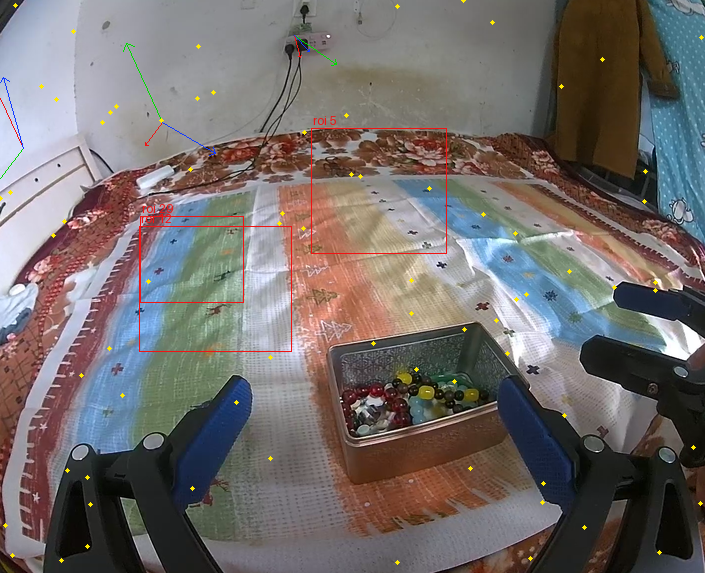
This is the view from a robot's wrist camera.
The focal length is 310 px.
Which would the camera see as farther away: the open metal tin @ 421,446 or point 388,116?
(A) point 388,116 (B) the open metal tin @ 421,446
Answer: A
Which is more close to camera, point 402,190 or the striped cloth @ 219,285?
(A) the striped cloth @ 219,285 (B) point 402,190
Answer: A
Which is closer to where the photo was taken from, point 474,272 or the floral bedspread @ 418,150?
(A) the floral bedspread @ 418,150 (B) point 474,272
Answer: B
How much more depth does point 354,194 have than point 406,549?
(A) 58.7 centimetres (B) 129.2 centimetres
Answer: A
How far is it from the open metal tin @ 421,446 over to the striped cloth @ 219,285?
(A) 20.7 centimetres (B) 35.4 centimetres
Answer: B
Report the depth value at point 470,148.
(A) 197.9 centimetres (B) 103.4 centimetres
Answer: B
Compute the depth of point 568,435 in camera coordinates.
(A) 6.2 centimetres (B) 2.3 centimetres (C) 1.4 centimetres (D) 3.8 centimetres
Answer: A
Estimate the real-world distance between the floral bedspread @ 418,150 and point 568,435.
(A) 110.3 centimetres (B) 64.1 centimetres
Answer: A
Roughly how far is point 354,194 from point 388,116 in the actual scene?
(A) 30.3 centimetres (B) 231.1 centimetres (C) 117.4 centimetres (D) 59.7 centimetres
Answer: D
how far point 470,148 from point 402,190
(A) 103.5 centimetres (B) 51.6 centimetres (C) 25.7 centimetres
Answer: B
